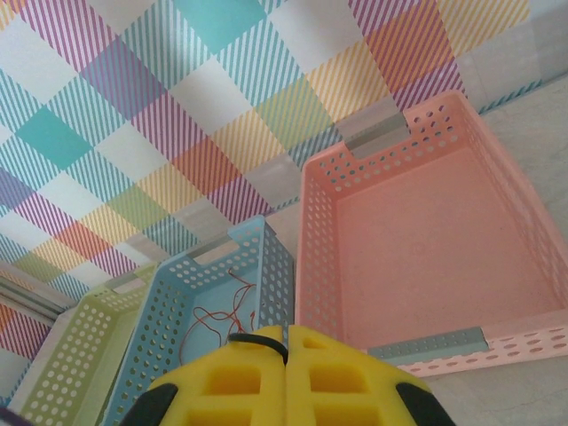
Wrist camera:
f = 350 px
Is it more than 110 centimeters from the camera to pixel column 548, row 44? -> No
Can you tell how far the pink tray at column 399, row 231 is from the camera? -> Approx. 41.8 centimeters
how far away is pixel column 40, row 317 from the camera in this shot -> Approx. 88.2 centimeters
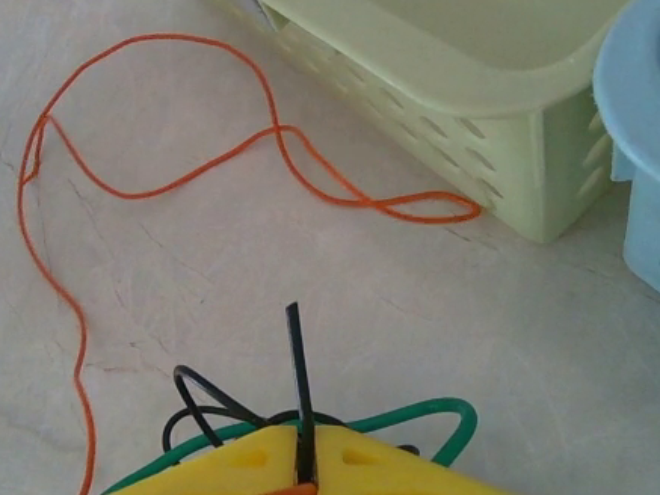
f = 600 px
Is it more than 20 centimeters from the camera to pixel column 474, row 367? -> No
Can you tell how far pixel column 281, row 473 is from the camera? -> Approx. 7.5 centimeters
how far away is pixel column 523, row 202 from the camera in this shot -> Approx. 13.8 centimeters
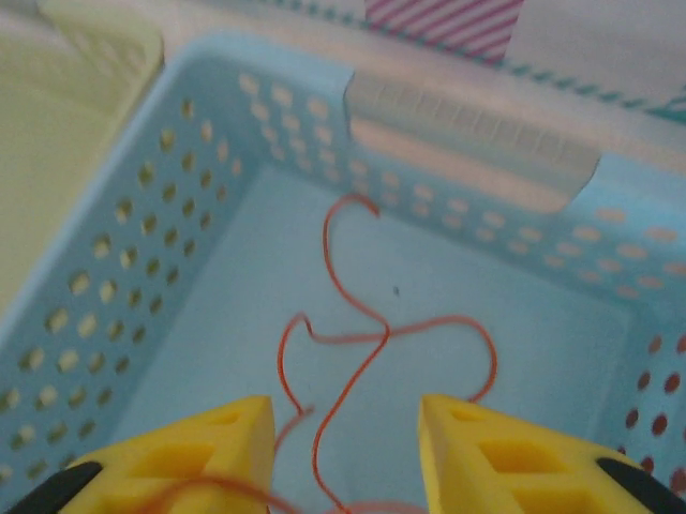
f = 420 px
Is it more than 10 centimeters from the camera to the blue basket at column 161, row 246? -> Yes
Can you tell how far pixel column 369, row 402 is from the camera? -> Approx. 18.7 centimeters
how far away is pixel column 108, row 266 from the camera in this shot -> Approx. 15.2 centimeters
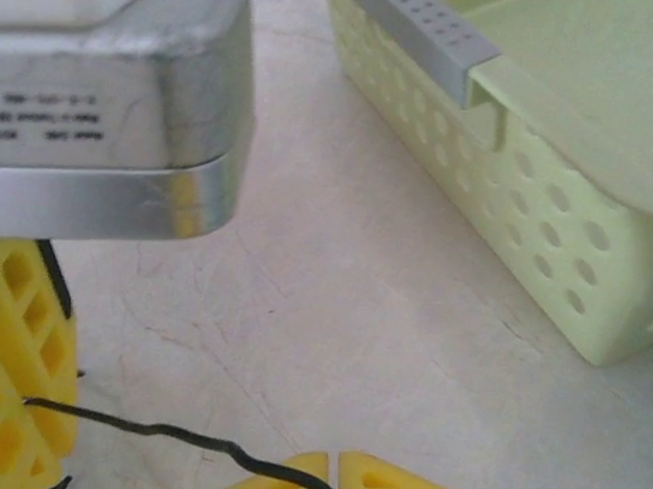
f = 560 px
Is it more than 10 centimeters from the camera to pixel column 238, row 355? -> Yes
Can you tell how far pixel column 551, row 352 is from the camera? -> Approx. 17.5 centimeters
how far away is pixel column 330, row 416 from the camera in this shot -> Approx. 17.3 centimeters
